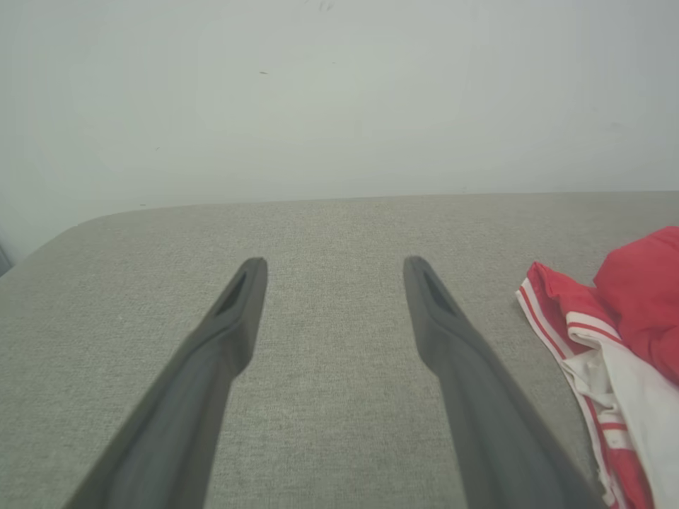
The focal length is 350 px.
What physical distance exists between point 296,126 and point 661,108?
0.695 m

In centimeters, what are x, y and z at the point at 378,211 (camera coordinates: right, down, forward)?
(5.3, -5.9, 45.6)

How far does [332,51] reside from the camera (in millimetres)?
554

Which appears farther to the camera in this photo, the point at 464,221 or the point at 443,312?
the point at 464,221

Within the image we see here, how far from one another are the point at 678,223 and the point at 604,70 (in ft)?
1.137

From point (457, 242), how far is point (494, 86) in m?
0.382

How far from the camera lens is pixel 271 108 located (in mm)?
600

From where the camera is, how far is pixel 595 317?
0.230m

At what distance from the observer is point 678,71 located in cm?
57.5

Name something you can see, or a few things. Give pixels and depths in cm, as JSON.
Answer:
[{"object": "garment", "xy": [675, 340], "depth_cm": 19.5}]

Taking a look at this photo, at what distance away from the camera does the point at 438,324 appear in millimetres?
78

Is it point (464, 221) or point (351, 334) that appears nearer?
point (351, 334)

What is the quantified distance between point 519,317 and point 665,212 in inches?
13.13

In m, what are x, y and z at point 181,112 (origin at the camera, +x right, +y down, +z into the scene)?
(-0.276, -0.250, 0.602)

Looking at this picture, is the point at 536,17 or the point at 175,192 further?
the point at 175,192

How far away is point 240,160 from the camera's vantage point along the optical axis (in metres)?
0.649

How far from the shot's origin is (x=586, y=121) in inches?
24.44

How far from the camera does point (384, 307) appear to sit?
0.950 feet
